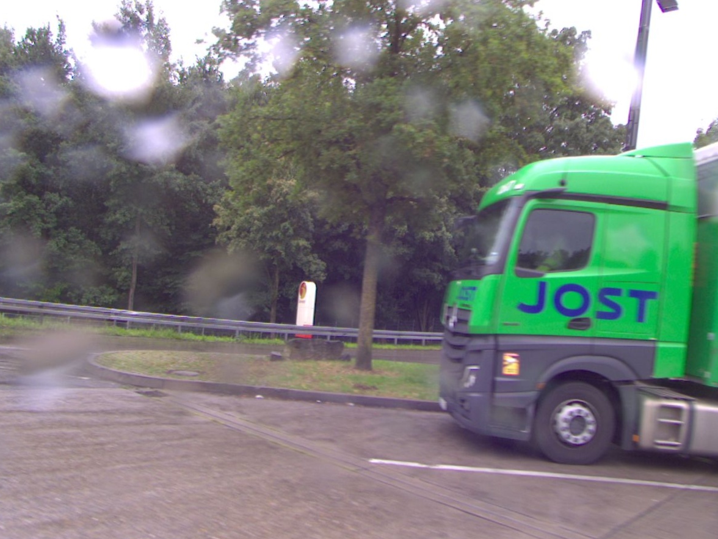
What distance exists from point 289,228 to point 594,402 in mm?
19629

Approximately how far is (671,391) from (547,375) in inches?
72.2

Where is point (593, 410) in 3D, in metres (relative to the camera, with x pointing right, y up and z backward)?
(2.83, -1.64, -7.04)

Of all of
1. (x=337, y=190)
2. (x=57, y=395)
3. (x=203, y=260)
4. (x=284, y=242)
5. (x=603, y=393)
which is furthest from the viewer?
(x=203, y=260)

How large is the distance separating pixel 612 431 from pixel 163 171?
26959 mm

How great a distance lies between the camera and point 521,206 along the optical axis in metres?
7.12

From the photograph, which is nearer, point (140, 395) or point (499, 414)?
point (499, 414)

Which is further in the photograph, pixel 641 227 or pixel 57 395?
pixel 57 395

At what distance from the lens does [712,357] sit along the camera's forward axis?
7159mm

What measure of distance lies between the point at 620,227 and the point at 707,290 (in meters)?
1.51

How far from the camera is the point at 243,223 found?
26.7 metres

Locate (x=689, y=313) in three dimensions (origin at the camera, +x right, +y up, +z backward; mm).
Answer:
(3956, -507, -7019)

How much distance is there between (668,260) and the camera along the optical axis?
278 inches

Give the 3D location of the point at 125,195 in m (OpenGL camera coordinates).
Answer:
(-11.65, 3.49, -31.17)

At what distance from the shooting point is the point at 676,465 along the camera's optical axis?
7.43m

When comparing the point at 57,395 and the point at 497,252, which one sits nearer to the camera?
the point at 497,252

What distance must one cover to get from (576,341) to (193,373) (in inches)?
260

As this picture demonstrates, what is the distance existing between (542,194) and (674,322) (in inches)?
86.3

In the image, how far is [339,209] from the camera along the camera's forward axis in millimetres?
12497

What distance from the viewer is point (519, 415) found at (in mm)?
7071

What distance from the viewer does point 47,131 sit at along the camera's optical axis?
3243 cm

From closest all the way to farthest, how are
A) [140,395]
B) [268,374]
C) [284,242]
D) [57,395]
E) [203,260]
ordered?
1. [57,395]
2. [140,395]
3. [268,374]
4. [284,242]
5. [203,260]

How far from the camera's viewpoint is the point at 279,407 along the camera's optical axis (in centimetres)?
889
